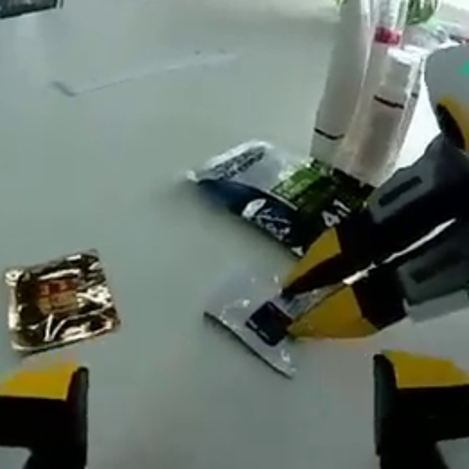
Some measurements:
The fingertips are 2.7 in off the table.
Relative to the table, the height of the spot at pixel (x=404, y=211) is 2.8 in.
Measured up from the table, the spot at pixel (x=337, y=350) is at 0.0 in.
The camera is 7.2 in above the table.
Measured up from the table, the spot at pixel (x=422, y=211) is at 3.0 in.
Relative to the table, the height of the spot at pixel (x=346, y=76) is 3.5 in.
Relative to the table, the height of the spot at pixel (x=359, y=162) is 0.8 in.
